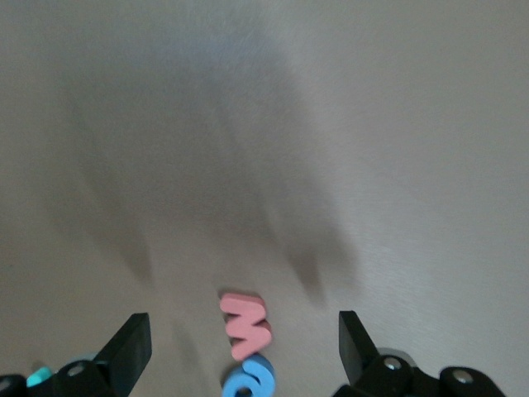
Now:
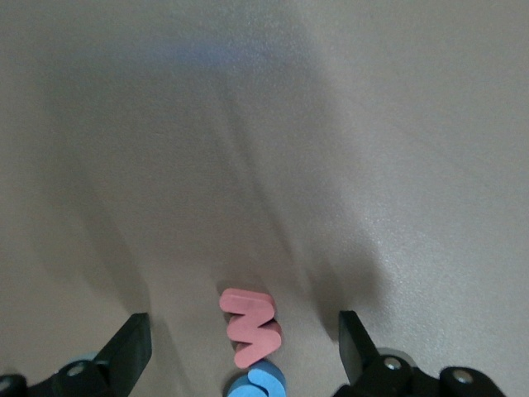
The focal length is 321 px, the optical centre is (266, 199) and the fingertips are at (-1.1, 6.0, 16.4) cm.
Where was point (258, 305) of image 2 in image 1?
[251, 307]
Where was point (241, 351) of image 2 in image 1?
[237, 346]
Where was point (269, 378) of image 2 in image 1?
[260, 369]
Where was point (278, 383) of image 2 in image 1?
[268, 373]
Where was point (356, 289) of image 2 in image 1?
[337, 285]
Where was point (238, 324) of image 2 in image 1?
[235, 323]
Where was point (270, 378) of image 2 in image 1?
[262, 369]
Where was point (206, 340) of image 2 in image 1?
[206, 334]
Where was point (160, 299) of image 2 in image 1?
[164, 291]
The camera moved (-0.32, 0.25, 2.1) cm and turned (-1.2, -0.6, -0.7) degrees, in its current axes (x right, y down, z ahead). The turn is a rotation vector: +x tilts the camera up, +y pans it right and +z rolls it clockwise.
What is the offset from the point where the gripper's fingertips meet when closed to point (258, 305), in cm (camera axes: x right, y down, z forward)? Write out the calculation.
Match in image 1: (251, 307)
Lens distortion: small
Without the rotation = (251, 307) rotated by (1.2, 0.6, 0.7) degrees = (253, 299)
Parallax in y = 299 - 305 = -6 px, too small to triangulate
Depth ~ 14.3 cm
Right of the camera = (x - centre x) * depth / focal length = (258 - 266) * 14.3 / 321 = -0.4 cm
Down from the camera = (y - centre y) * depth / focal length = (305 - 199) * 14.3 / 321 = 4.7 cm
From the fingertips = (right, down, depth) - fingertips = (-0.4, 4.7, 14.3) - (-1.1, 6.0, 16.4) = (0.7, -1.3, -2.1) cm
Between the fingers? maybe
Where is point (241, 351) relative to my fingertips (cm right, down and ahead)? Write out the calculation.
Match in image 1: (237, 346)
Lens distortion: small
Without the rotation = (237, 346) rotated by (1.2, 0.6, 0.7) degrees = (239, 337)
Parallax in y = 337 - 351 = -14 px
Pixels from centre = 337 - 199 = 138 px
Depth = (focal length * move down - pixels from centre * move ahead) / parallax = (321 * 0.25 - 138 * 2.1) / (-14) = (80.25 - 289.8) / (-14) = -209.55 / (-14) = 15.0 cm
Right of the camera = (x - centre x) * depth / focal length = (241 - 266) * 15.0 / 321 = -1.2 cm
Down from the camera = (y - centre y) * depth / focal length = (351 - 199) * 15.0 / 321 = 7.1 cm
From the fingertips = (right, down, depth) - fingertips = (-1.2, 7.1, 15.0) - (-1.1, 6.0, 16.4) = (-0.1, 1.1, -1.4) cm
Between the fingers? maybe
